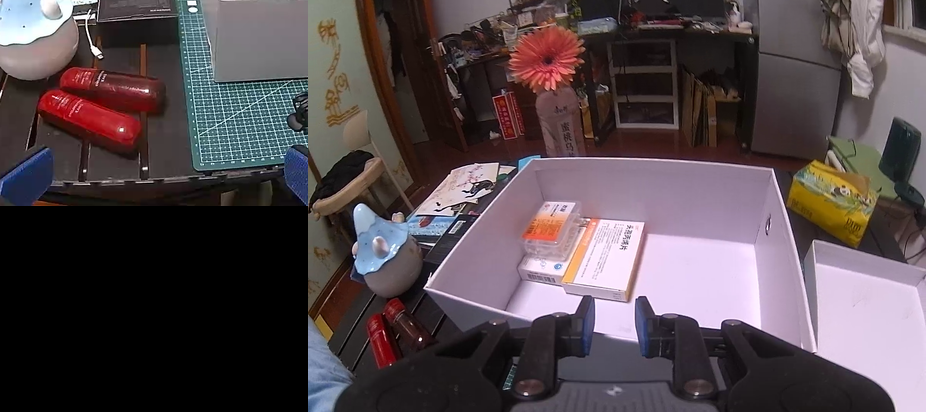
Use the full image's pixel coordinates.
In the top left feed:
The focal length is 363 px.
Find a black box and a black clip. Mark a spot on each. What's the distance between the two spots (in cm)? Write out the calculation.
Black box: pixel (138, 6), depth ≈ 46.1 cm
Black clip: pixel (305, 116), depth ≈ 34.8 cm
Difference in the image plane ≈ 21.9 cm
Depth difference = 46.1 − 34.8 = 11.3 cm
Distance = √(difference in the image plane² + depth difference²) = √(21.9² + 11.3²) = 24.6 cm
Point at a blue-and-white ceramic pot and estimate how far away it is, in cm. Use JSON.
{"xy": [28, 30], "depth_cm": 37.5}
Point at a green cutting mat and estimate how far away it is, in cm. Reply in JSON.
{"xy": [269, 113], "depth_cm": 38.1}
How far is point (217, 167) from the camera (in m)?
0.335
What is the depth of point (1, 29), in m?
0.378
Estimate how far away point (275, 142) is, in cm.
35.5
